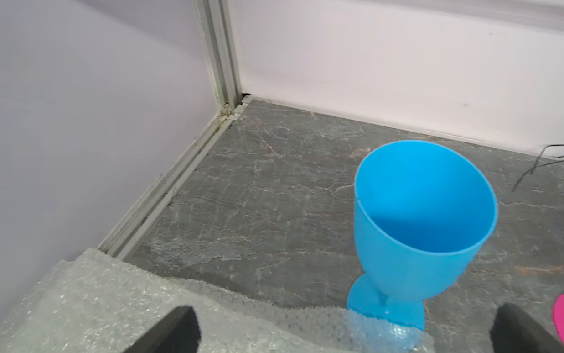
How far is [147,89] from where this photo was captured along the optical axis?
418mm

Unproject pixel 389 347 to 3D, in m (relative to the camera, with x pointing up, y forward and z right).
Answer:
(-0.141, 0.272, 0.097)

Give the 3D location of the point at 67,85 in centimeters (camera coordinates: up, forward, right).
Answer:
(8.5, 33.2, -20.2)

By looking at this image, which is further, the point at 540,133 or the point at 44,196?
the point at 540,133

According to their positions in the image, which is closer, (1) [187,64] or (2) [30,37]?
(2) [30,37]

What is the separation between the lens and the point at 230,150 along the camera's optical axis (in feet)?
1.536

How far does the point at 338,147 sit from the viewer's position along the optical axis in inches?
17.93

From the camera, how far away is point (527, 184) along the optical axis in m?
0.376

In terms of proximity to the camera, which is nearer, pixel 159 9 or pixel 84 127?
pixel 84 127

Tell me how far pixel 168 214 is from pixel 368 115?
0.332 meters

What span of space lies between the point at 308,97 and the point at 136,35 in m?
0.262

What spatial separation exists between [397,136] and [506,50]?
0.620 feet

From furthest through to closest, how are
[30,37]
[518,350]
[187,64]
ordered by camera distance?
1. [187,64]
2. [30,37]
3. [518,350]

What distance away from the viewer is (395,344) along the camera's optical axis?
10.73 inches

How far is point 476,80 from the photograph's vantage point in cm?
40.7

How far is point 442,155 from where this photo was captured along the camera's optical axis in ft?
0.649

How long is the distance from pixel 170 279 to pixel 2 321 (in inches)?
5.46

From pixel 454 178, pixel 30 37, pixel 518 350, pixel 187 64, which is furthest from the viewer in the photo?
pixel 187 64

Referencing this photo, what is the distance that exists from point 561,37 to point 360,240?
0.403 metres

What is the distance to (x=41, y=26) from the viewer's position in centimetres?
30.1

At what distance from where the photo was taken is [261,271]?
339mm

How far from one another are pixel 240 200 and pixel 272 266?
97 millimetres

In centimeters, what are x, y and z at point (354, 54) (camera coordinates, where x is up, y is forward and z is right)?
(17.8, 45.2, 11.4)
